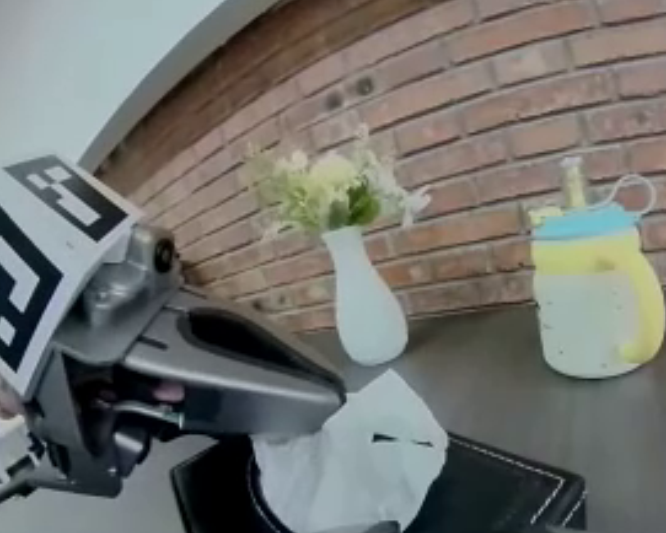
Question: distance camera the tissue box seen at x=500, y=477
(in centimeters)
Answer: Approximately 11.0 cm.

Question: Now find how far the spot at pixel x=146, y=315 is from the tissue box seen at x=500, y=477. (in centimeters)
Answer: Approximately 17.4 cm.

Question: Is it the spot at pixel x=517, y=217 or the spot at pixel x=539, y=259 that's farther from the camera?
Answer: The spot at pixel x=517, y=217.

